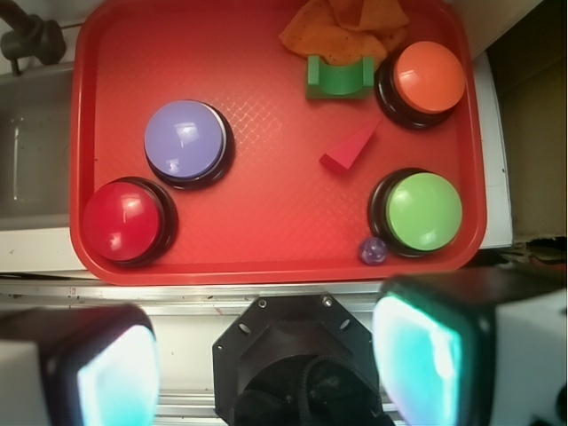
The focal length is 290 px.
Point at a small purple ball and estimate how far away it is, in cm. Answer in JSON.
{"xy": [373, 249], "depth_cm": 26.9}
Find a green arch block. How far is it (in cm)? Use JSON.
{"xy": [340, 78], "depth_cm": 27.9}
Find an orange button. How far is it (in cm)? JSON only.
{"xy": [430, 78], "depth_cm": 25.9}
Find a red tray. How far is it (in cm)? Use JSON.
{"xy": [266, 240], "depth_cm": 28.9}
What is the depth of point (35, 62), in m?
0.301
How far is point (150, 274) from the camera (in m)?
0.277
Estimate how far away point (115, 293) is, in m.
0.289
